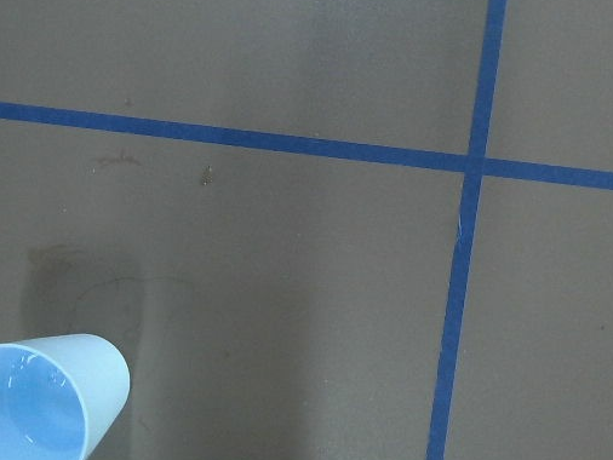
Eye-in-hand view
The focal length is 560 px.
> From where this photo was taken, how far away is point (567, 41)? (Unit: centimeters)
It's 32.4 cm away.
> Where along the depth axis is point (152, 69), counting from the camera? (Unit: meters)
Somewhere near 0.335 m.
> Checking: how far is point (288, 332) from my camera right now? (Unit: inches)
13.1 in.
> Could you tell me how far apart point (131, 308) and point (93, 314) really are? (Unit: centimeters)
Straight line: 2.4 cm.
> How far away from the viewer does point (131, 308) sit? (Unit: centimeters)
Looks like 33.8 cm.
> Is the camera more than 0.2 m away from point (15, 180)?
Yep.
